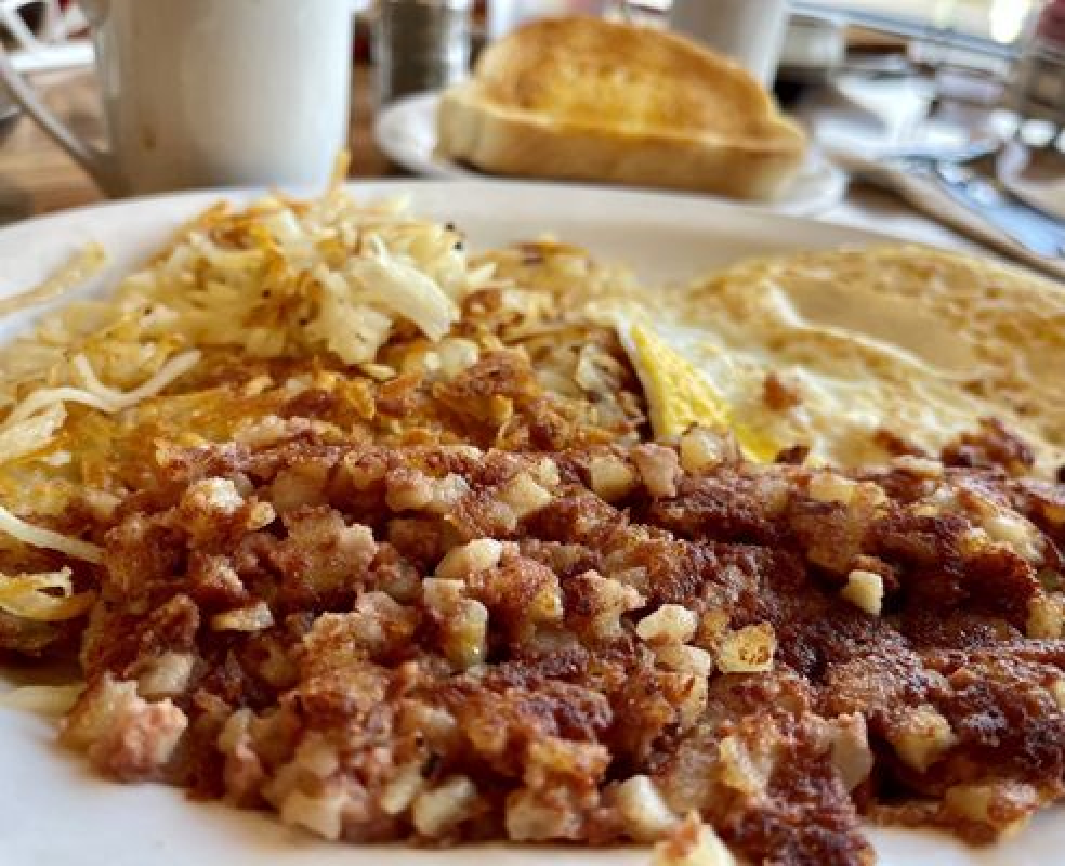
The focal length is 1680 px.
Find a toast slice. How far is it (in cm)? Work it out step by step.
Pixel: (620, 113)
Opposite edges: (446, 92), (801, 135)
Size in pixels = sqrt((801 - 446)^2 + (135 - 92)^2) = 358 px
Physical size: about 12.2 cm
Depth = focal length * physical size / size in pixels = 1680 * 12.2 / 358 = 57.3 cm
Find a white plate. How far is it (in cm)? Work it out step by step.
Pixel: (423, 156)
Opposite edges: (375, 130), (843, 195)
Size in pixels = sqrt((843 - 375)^2 + (195 - 130)^2) = 472 px
Physical size: about 16.0 cm
Depth = focal length * physical size / size in pixels = 1680 * 16.0 / 472 = 56.9 cm
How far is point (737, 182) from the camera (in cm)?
56.4
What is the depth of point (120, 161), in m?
0.498
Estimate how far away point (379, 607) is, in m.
0.342
